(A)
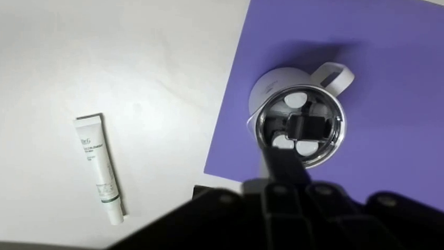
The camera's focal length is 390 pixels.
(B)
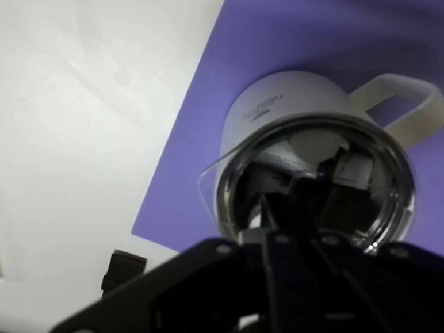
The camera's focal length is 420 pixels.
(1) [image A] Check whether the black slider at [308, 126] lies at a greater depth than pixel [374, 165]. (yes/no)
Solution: no
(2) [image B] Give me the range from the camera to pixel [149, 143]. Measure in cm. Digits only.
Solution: 28.0
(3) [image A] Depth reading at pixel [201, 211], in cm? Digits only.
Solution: 11.2
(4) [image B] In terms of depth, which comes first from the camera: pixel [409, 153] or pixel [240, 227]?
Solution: pixel [240, 227]
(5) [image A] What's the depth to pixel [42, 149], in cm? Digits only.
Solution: 47.9
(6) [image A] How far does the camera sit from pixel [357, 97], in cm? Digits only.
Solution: 45.8
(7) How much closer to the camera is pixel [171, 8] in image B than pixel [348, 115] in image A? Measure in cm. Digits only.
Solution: 21.9
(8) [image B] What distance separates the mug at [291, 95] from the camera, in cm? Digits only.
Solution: 20.3
